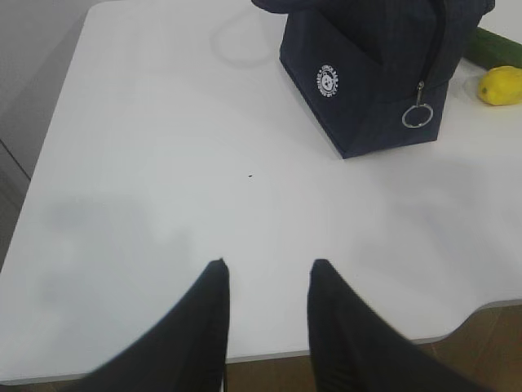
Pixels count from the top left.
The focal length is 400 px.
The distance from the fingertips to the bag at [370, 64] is 31.2 centimetres.
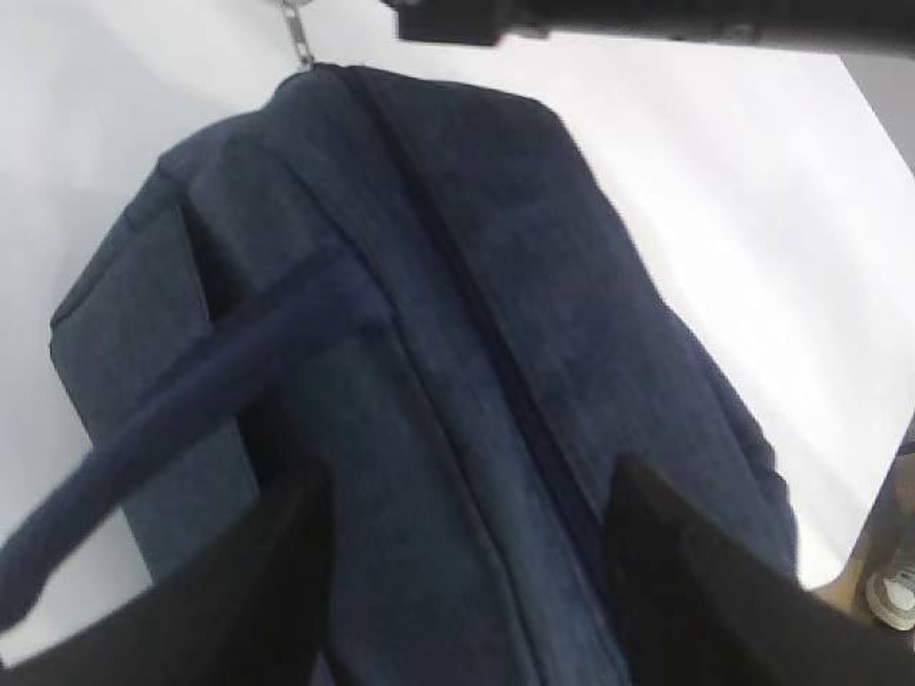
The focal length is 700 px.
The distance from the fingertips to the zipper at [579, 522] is 4.9 centimetres.
